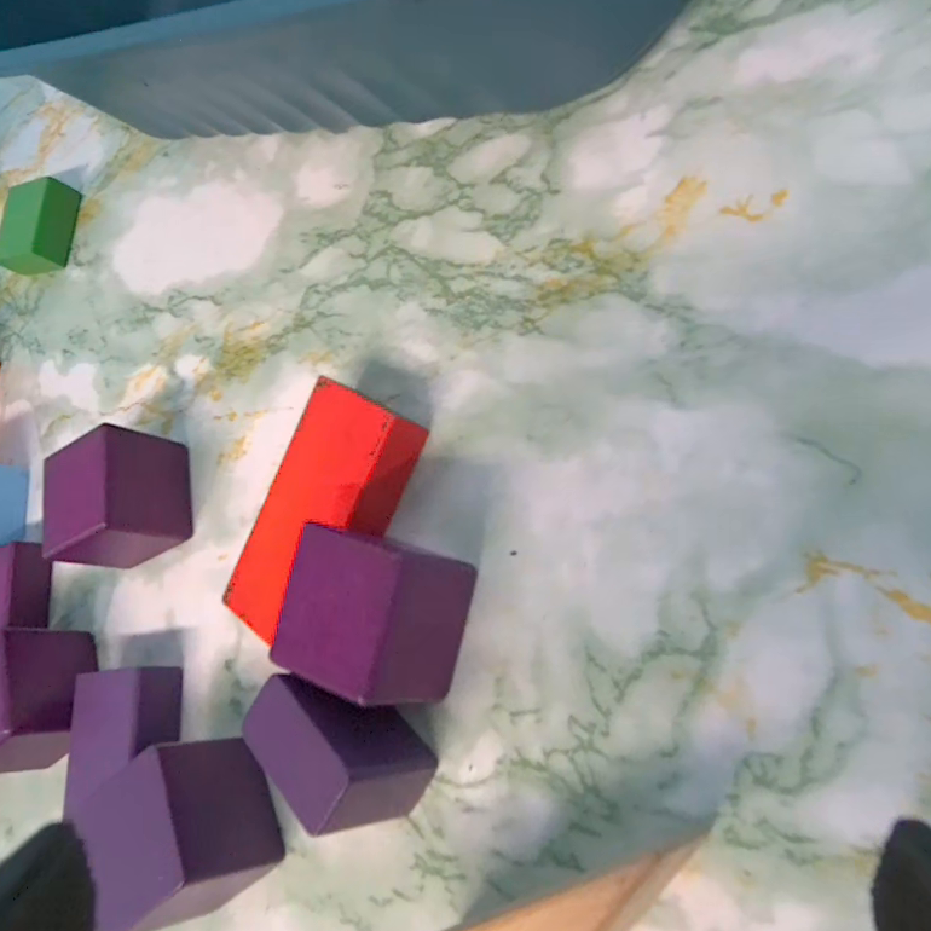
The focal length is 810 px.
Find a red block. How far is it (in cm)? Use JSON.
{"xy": [354, 449], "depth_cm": 19.4}
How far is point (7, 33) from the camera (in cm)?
26.5
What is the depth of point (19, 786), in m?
0.252
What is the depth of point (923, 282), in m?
0.152
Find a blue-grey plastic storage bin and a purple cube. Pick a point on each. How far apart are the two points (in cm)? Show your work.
Blue-grey plastic storage bin: pixel (209, 16), depth ≈ 17.9 cm
Purple cube: pixel (346, 762), depth ≈ 15.7 cm
Offset in the image plane ≈ 14.8 cm
Depth offset = 17.9 − 15.7 = 2.2 cm
Distance = √(offset in the image plane² + depth offset²) = √(14.8² + 2.2²) = 15.0 cm
